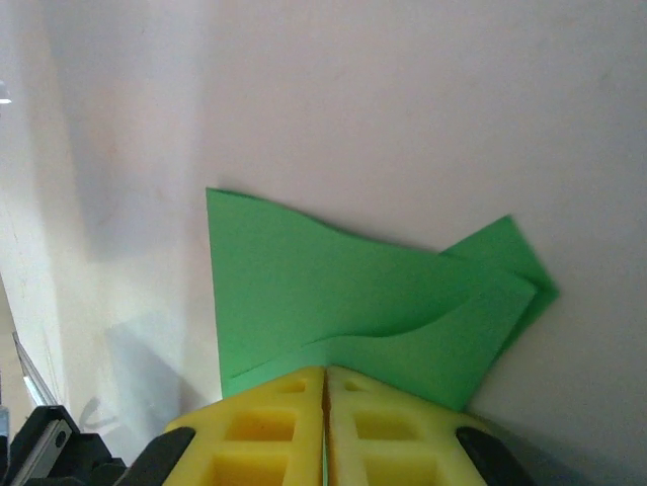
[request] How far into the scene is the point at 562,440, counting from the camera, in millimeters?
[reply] 61 mm.
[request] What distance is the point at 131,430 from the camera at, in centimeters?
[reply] 24.2 cm.
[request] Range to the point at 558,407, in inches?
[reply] 2.4 in.
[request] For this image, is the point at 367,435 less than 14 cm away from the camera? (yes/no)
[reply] Yes.
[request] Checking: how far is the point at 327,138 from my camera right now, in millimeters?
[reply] 80 mm.
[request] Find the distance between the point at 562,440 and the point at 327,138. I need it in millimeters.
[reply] 66 mm.
